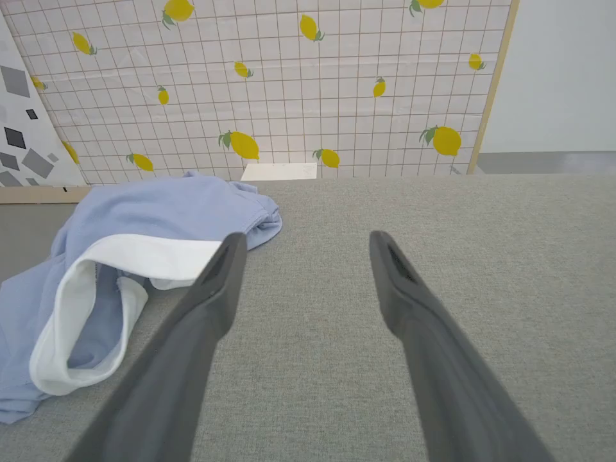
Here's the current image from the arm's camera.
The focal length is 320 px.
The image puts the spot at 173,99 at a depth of eighty-four centimetres.
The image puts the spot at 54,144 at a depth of ninety-three centimetres.
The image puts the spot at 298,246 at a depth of thirty-two centimetres.
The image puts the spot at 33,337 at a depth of twenty-one centimetres.
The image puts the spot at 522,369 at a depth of twenty-one centimetres.
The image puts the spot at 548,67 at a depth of ninety-three centimetres.
